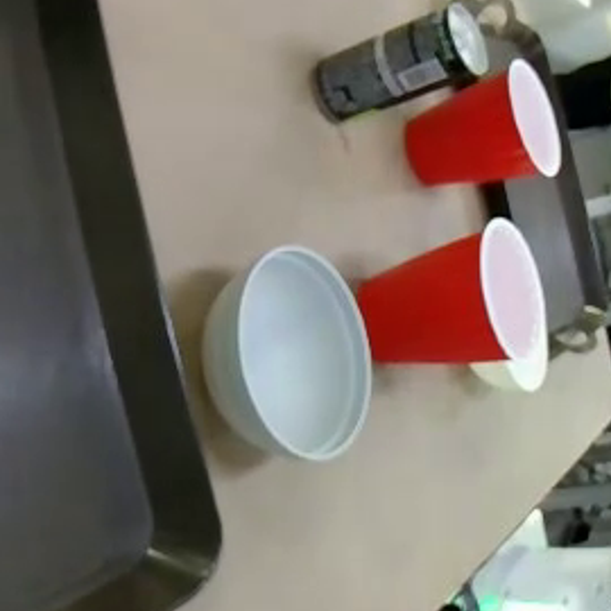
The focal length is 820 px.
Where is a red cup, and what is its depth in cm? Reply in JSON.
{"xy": [496, 132], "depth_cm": 56.3}
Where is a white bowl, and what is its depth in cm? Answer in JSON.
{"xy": [286, 340], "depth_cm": 46.2}
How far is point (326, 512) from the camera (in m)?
0.492
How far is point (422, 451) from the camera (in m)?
0.603
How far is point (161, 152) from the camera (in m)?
0.419
